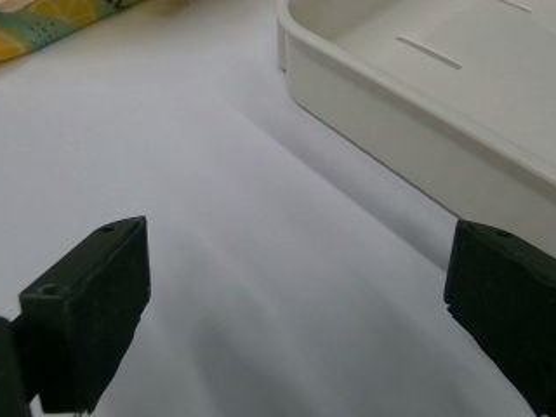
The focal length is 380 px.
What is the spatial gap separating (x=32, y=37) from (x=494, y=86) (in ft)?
0.71

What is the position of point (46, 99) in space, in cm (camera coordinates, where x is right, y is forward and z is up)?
(-10.6, 16.6, 5.0)

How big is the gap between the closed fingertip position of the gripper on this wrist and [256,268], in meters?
0.02

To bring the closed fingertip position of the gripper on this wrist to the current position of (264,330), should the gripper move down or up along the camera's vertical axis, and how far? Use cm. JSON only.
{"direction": "down", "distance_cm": 3.1}

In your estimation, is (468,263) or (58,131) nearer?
(468,263)

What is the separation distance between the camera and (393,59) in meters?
0.18

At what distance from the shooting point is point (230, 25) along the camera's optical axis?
0.637 feet

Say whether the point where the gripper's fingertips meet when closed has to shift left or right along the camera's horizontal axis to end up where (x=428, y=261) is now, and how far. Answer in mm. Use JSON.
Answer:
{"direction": "right", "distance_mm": 46}

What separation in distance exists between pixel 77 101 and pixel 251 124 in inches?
3.17

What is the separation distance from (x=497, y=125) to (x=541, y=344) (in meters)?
0.12

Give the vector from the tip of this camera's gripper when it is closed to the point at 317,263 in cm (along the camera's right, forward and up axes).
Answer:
(0.9, 1.3, -1.2)

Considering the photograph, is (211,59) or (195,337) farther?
(211,59)

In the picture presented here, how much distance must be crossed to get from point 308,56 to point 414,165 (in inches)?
2.14

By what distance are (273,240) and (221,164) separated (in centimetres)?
3.9

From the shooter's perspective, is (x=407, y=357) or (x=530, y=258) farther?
(x=407, y=357)

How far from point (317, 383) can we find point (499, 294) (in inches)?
2.19

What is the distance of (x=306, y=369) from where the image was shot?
0.11m

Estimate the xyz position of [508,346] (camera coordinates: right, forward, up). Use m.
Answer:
(0.044, 0.073, -0.026)

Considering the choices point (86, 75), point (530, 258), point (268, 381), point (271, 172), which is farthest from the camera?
point (86, 75)

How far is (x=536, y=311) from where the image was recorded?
0.221 feet

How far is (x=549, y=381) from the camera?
0.07 m

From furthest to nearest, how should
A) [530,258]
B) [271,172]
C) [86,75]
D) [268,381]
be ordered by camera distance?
1. [86,75]
2. [271,172]
3. [268,381]
4. [530,258]

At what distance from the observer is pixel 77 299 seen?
0.195 feet

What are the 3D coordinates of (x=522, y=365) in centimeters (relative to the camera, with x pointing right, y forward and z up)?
(4.4, 7.0, -2.9)

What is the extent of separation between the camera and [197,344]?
4.41 inches

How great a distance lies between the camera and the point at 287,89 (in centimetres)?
16.9

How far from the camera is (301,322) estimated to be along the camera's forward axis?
0.380 ft
